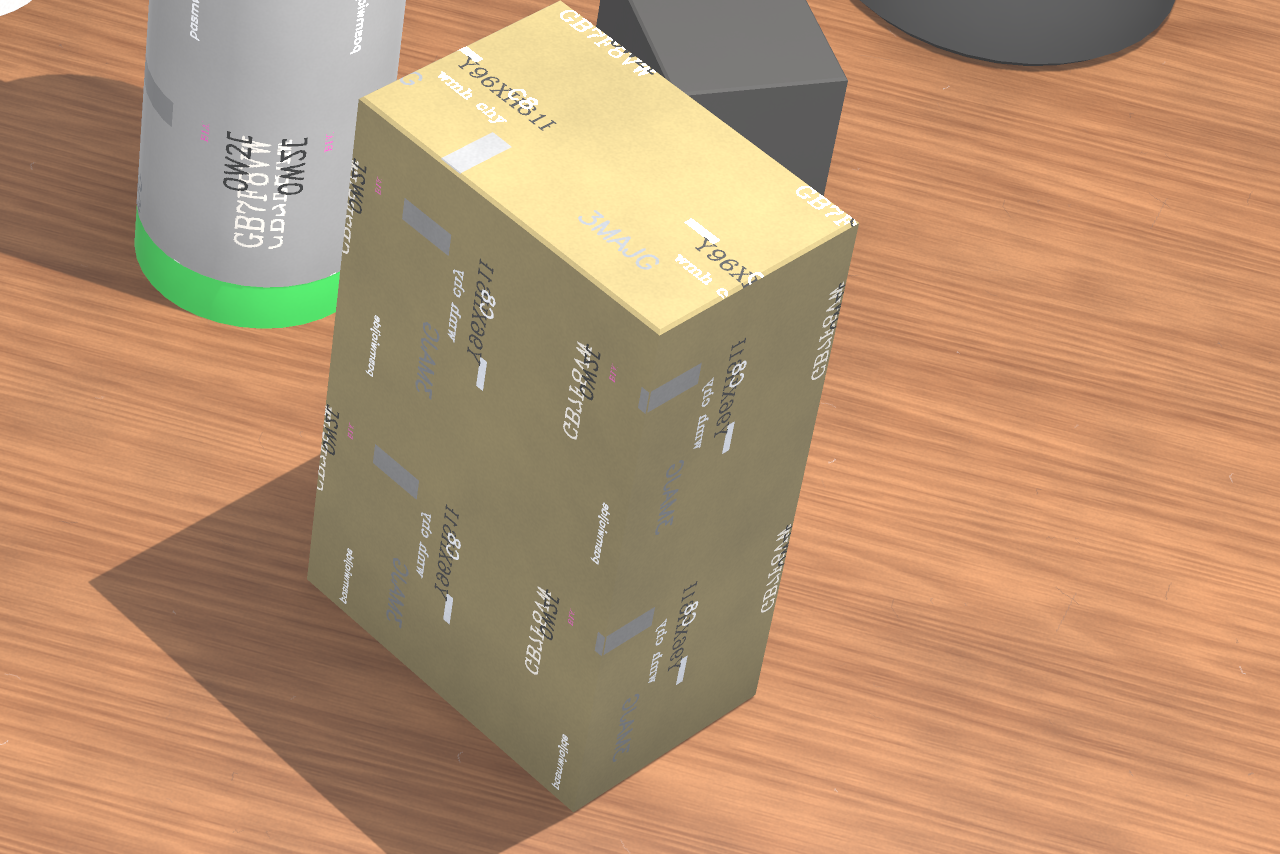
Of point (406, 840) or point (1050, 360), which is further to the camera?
point (1050, 360)

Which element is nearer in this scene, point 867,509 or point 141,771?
point 141,771

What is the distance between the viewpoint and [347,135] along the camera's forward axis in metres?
1.074

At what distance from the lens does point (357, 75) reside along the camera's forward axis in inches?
41.78

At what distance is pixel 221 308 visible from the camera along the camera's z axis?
110.6cm

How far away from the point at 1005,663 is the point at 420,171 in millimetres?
223

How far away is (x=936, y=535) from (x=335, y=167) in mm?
185

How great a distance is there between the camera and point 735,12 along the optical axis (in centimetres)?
112.5

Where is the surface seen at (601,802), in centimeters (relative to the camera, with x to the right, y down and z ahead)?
(-0.9, 9.1, 100.2)

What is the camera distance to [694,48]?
1.111 m

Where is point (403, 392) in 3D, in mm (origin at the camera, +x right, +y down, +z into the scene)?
(-56, -8, 974)

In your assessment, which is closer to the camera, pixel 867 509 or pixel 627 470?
pixel 627 470

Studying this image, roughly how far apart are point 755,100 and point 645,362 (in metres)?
0.222

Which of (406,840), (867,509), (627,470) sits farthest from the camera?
(867,509)

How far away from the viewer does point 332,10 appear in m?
1.040

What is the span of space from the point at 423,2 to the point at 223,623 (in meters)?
0.264

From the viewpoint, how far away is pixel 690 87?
3.605ft

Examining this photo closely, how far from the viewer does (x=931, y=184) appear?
119.2cm

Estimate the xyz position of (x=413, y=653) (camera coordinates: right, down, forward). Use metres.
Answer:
(-0.056, 0.056, 1.021)

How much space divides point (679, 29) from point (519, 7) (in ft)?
0.397

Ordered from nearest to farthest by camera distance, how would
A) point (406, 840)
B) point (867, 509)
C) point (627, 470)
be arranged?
point (627, 470), point (406, 840), point (867, 509)

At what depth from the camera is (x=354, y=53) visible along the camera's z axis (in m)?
1.055

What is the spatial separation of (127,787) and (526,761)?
97 mm
